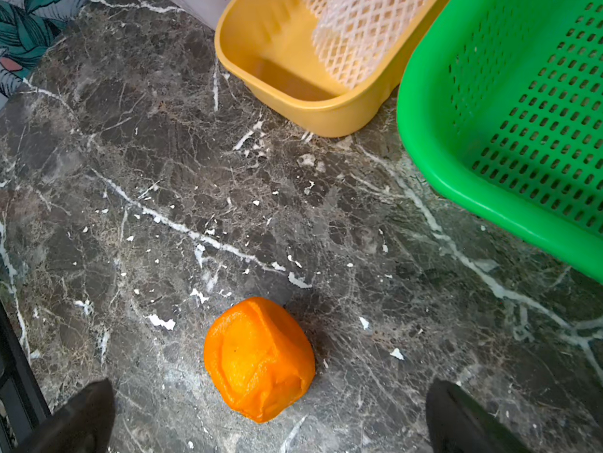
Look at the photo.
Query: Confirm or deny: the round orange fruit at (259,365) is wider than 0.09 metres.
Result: No.
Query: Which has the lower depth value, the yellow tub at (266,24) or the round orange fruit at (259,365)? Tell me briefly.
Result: The round orange fruit, by the look of it.
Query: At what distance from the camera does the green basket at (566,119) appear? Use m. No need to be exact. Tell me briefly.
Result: The depth is 0.23 metres.
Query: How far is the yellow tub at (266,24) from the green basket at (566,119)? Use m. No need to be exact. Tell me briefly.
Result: approx 0.26 metres
